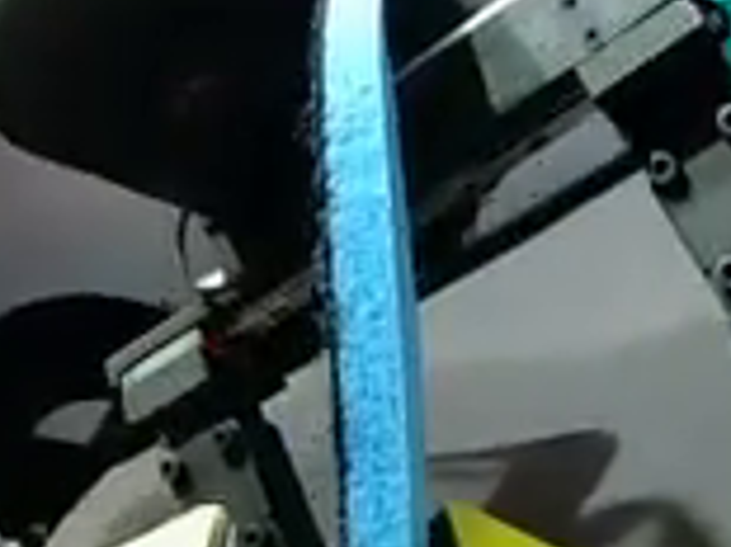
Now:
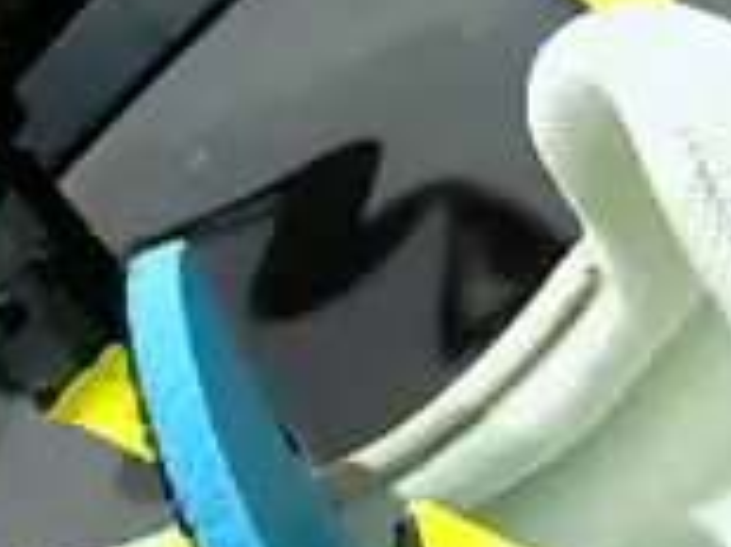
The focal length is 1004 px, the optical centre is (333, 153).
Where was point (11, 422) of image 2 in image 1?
out of view
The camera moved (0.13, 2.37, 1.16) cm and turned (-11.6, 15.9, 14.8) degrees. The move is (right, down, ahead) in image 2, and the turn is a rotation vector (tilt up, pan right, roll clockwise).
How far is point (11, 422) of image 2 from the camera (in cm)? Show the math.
In image 1: out of view, so can't triangulate
Depth ≈ 53.6 cm
